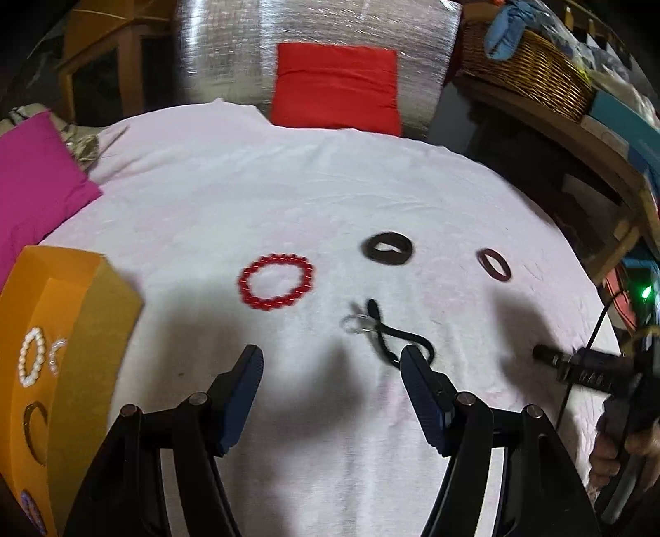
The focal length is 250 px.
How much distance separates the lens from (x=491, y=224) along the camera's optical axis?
0.327 m

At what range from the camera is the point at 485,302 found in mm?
223

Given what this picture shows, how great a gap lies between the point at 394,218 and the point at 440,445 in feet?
0.858

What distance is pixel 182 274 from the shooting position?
8.26 inches

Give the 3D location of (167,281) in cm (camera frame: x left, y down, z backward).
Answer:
(15.2, -0.2, -20.3)

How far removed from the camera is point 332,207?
0.290 metres

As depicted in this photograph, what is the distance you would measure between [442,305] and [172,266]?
0.259m

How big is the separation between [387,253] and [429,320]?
0.255ft

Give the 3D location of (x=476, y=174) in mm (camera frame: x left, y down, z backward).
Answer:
(-335, -249, -469)

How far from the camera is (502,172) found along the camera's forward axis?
79.9cm

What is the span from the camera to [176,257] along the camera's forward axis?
0.222 m

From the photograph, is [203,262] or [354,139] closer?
[203,262]

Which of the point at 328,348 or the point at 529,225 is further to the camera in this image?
the point at 529,225

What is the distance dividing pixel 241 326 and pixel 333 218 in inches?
6.16

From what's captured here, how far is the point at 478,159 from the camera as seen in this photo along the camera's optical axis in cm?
88.5

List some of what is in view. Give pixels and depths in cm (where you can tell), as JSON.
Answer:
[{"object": "white towel", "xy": [288, 198], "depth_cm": 29.6}, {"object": "black cord", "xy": [396, 335]}, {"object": "red bead bracelet", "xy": [276, 287]}, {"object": "ring", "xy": [356, 323]}]

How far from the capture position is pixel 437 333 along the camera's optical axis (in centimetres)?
19.4

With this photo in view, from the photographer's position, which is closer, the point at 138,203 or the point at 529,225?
the point at 138,203
